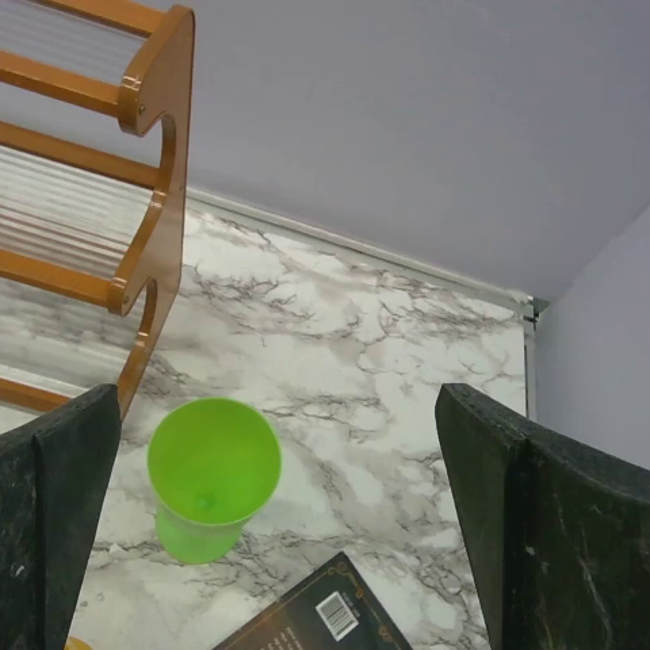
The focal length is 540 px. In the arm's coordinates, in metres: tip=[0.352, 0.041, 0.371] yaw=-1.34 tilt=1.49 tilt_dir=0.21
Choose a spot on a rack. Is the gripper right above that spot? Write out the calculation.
Rack: pixel (152, 95)
Where the gripper would land: (199, 593)
Gap right in the image ≈ -0.066 m
Gap up in the image ≈ 0.218 m
Image right, in the arm's axes = (cos(yaw), sin(yaw)) = (cos(-1.34), sin(-1.34)) = (0.229, -0.973)
Image up, in the arm's axes = (-sin(yaw), cos(yaw)) = (0.973, 0.229)
Move = gap right × image right + gap up × image up = -0.066 × (0.229, -0.973) + 0.218 × (0.973, 0.229) = (0.197, 0.114) m
New position = tip + move = (0.352, 0.041) + (0.197, 0.114) = (0.549, 0.155) m
Length of the move = √(0.197² + 0.114²) = 0.228 m
Lined up (within 0.02 m)? 0.228 ≥ 0.02, so no
